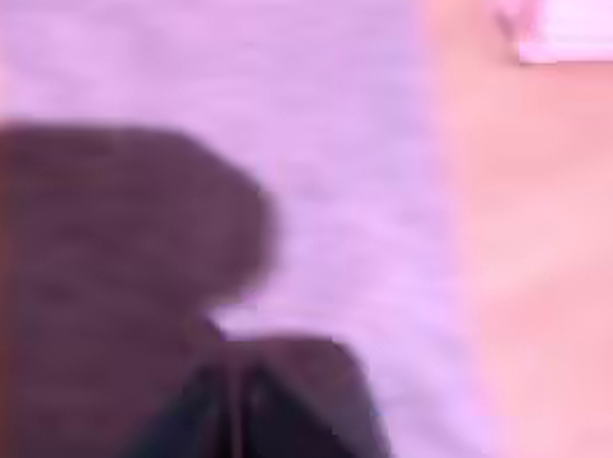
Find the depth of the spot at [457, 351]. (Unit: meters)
Approximately 0.191 meters

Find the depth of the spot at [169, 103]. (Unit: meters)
Approximately 0.196 meters

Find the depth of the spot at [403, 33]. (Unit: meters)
Approximately 0.205 meters

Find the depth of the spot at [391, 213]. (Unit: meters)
Approximately 0.196 meters

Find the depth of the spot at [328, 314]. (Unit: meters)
Approximately 0.189 meters

